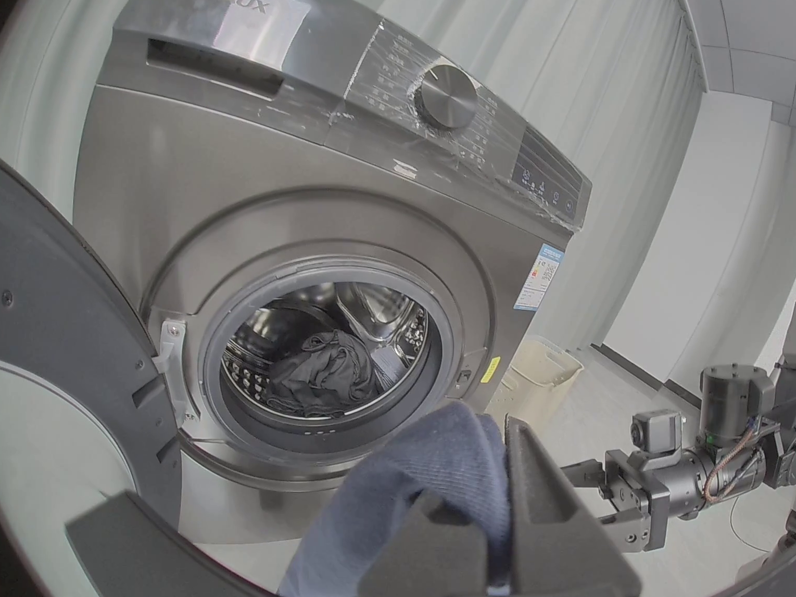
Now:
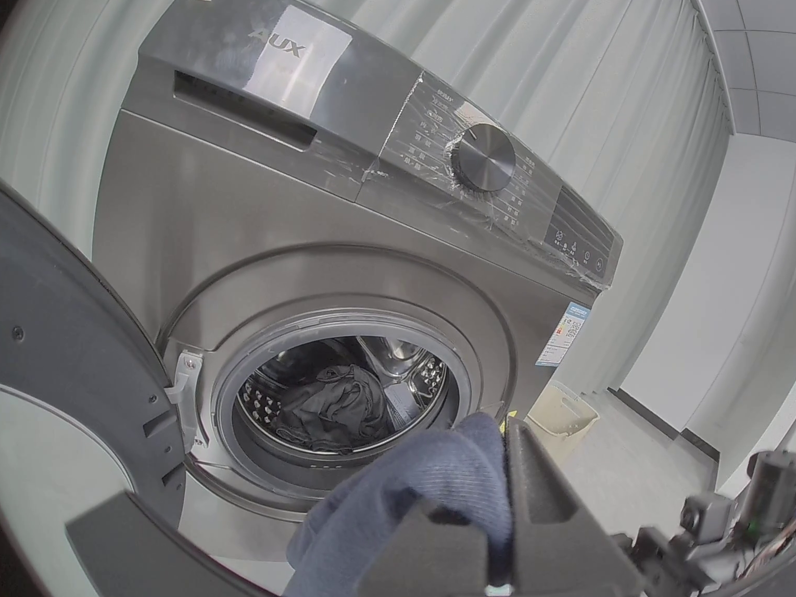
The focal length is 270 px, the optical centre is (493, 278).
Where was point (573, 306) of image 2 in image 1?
[546, 248]
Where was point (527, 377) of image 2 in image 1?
[507, 321]
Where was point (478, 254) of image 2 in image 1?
[447, 193]
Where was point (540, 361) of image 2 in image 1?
[518, 305]
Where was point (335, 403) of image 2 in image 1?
[322, 370]
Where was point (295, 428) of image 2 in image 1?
[285, 397]
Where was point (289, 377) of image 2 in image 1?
[275, 353]
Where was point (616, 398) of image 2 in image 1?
[600, 353]
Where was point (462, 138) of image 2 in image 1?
[424, 79]
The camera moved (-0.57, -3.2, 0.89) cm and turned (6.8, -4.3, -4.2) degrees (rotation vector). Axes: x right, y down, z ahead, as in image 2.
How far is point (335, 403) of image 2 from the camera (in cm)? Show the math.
Match in image 1: (322, 370)
Lens distortion: too large to triangulate
Depth: about 44.4 cm
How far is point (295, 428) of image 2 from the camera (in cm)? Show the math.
Match in image 1: (285, 397)
Lens distortion: too large to triangulate
Depth: about 34.7 cm
